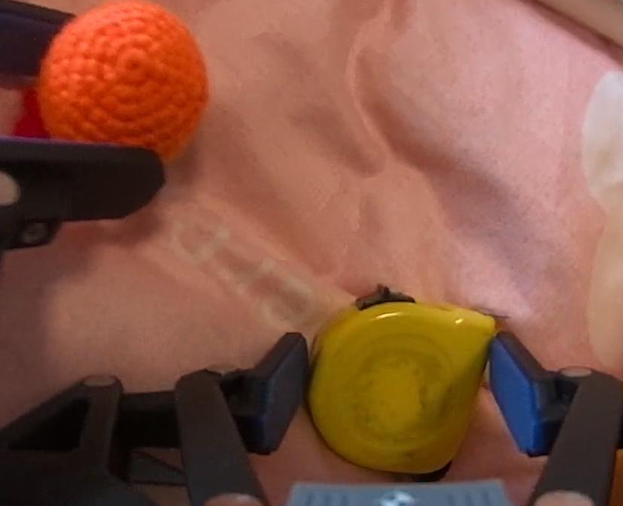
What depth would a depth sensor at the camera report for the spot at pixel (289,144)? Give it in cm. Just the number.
16.8
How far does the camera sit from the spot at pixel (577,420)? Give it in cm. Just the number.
7.5
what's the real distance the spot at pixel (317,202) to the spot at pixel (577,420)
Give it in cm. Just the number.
11.1
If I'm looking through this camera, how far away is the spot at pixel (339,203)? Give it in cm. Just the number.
17.5
